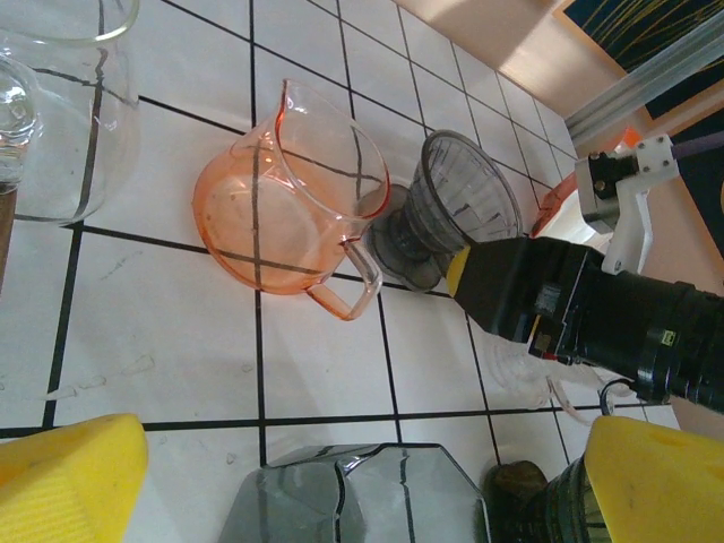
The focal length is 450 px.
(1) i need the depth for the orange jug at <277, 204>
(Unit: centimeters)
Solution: 31.3 cm
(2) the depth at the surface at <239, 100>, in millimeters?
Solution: 332 mm
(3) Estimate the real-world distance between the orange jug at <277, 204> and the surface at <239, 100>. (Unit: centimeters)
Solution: 8.9 cm
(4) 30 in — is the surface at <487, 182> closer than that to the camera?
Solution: Yes
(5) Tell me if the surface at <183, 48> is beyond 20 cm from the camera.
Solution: Yes
